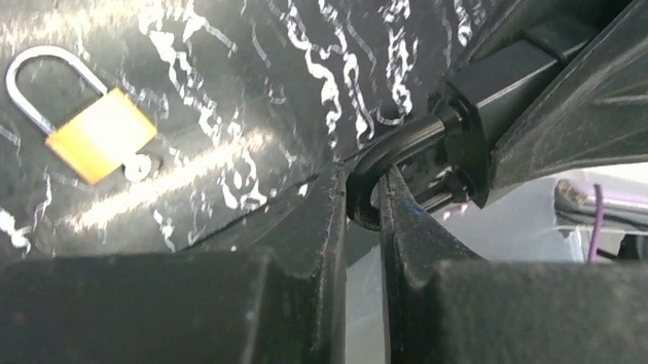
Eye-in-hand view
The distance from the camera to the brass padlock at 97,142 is 35.5 cm.
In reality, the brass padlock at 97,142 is 6.4 cm wide.
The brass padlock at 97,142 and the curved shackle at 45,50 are 8.2 cm apart.
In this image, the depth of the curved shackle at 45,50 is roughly 34.7 cm.
